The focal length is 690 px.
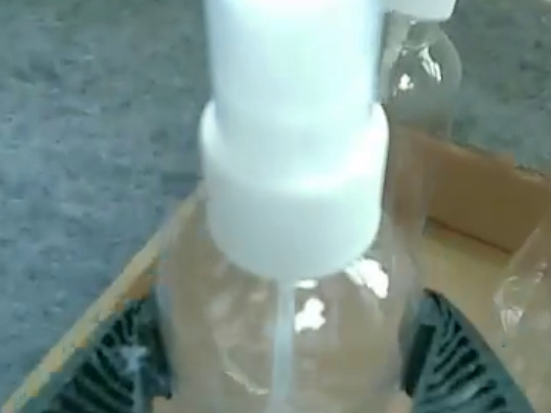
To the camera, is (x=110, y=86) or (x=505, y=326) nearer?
(x=505, y=326)

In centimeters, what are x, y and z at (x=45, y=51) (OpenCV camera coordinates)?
(-11.1, -7.5, 33.7)

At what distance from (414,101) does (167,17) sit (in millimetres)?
205

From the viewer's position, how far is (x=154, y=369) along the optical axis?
0.340ft

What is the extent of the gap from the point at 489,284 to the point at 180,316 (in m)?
0.171

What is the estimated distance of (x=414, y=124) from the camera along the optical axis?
19.6cm

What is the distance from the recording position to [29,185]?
0.913 ft

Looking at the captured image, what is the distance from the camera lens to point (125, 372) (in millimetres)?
98

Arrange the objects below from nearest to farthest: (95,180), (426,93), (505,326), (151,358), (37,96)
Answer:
(151,358) < (426,93) < (505,326) < (95,180) < (37,96)

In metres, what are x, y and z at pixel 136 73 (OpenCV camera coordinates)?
(-0.065, -0.063, 0.327)

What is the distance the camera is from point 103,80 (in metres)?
0.324

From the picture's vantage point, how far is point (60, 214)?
0.269 meters

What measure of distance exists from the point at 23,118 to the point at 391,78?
182mm

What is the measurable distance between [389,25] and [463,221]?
10.3 cm

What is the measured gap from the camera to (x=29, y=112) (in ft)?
1.008

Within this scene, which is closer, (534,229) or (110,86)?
(534,229)

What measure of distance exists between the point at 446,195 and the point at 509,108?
0.087 metres

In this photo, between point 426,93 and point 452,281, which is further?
point 452,281

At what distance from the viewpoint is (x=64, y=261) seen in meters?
0.254

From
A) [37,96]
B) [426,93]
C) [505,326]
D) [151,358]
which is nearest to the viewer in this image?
[151,358]

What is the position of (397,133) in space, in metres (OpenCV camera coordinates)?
(0.036, -0.022, 0.200)

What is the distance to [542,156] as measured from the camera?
0.970 feet

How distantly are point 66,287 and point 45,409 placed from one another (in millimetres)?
164
